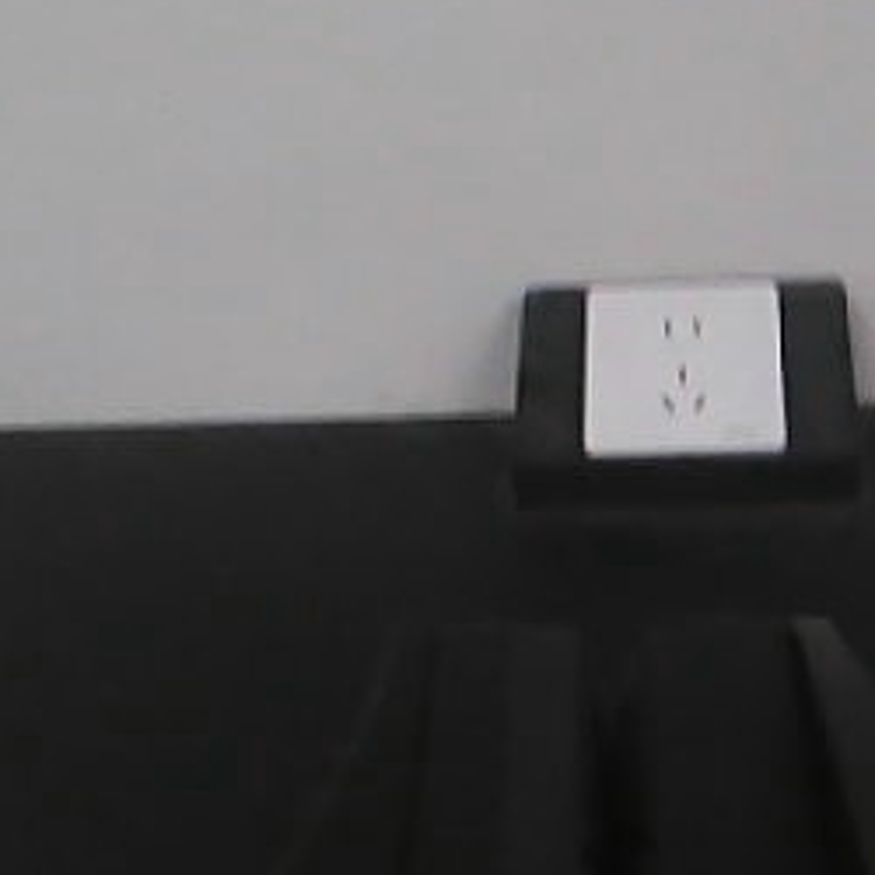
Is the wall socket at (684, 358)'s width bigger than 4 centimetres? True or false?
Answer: True.
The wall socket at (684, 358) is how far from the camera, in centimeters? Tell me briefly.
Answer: Around 75.6 centimetres.
